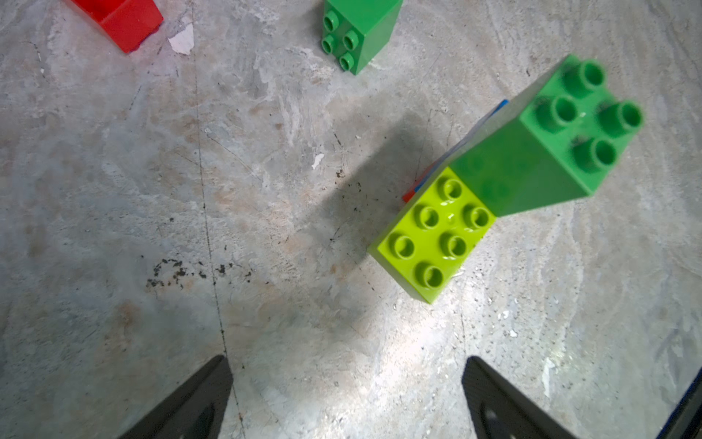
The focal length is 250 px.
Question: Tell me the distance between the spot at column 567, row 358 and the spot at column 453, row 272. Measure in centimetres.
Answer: About 14 cm.

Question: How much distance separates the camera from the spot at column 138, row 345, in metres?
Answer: Roughly 0.13 m from the viewpoint.

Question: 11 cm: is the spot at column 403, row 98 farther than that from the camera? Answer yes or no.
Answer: yes

